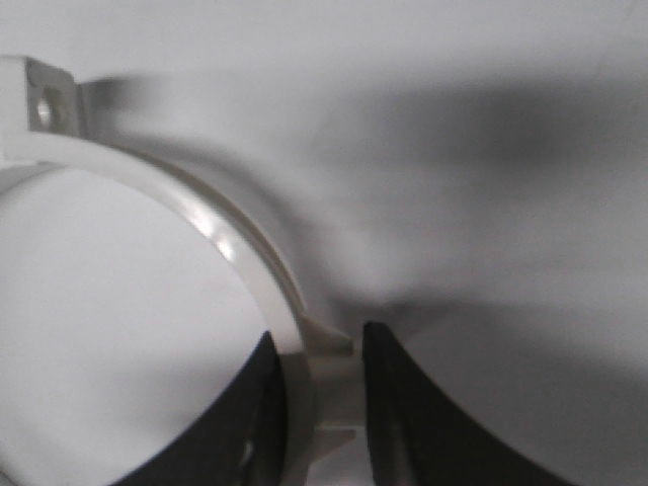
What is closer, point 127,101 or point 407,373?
point 407,373

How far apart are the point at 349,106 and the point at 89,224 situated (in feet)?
0.252

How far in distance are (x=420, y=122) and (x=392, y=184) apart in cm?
1.7

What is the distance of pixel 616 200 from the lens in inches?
4.79

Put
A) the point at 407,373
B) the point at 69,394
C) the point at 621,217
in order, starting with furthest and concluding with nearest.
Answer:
the point at 69,394
the point at 621,217
the point at 407,373

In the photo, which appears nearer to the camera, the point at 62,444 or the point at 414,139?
the point at 414,139

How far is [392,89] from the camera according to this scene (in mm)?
123

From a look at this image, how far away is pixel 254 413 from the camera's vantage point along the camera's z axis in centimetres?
7.9

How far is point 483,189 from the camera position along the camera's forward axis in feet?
0.409

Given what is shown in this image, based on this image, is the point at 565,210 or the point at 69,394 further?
the point at 69,394

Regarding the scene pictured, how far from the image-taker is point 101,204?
0.442ft

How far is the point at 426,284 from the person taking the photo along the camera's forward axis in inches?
5.09

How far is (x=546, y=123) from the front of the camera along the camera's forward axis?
0.397 feet

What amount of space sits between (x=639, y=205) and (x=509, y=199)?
30 mm

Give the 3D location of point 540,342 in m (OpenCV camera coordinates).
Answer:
(0.056, 0.028, 0.128)

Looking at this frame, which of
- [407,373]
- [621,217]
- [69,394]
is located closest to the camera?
[407,373]

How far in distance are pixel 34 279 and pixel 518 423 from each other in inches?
5.39

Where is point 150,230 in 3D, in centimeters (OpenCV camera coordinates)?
(-4.6, 0.0, 13.5)

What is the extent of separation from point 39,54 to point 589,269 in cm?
15.1

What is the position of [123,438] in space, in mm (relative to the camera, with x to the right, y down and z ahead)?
(-57, 59, 144)

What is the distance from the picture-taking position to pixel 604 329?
12.6cm

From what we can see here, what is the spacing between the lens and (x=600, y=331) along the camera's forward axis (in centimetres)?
12.6

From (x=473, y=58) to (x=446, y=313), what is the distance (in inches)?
2.51
